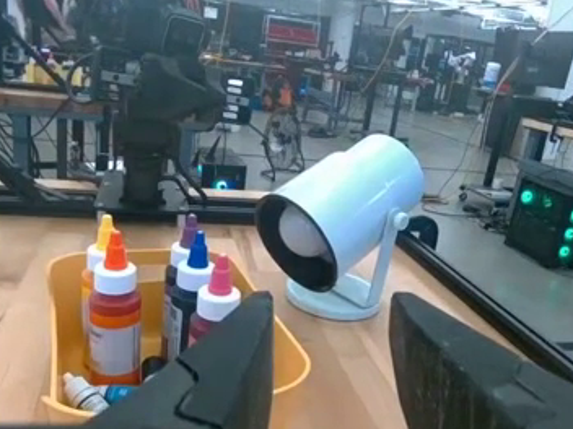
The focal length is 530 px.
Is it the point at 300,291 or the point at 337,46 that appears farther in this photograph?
the point at 337,46

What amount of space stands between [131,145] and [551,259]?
3545 millimetres

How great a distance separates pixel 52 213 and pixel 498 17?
477.0cm

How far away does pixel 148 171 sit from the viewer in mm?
735

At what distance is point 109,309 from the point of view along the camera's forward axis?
1.140 ft

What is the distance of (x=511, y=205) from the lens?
381.7 centimetres

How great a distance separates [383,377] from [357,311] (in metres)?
0.102

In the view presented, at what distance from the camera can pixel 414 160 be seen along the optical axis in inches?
21.51

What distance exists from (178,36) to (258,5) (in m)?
4.311

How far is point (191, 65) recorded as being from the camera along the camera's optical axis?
0.605 m

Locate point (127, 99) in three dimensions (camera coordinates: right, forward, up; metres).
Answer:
(-0.168, 0.565, 0.121)

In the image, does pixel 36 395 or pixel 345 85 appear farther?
pixel 345 85

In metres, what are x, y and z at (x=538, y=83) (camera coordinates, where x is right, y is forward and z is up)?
(1.872, 3.974, 0.973)

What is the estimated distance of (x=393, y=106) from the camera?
4.792 metres

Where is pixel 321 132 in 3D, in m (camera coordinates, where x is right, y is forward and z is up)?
(0.313, 4.788, 0.731)

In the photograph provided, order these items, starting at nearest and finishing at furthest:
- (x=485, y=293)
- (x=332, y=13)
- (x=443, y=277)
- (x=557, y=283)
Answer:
(x=485, y=293) → (x=443, y=277) → (x=557, y=283) → (x=332, y=13)

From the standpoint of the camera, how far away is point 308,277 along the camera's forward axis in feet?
1.711

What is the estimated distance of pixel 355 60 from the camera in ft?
15.469

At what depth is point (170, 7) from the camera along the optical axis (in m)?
0.613

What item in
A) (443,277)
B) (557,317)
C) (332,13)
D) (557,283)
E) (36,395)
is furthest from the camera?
(332,13)

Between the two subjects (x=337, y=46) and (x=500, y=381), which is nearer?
(x=500, y=381)

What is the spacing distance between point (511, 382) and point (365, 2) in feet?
16.363

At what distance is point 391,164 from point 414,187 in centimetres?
3.4
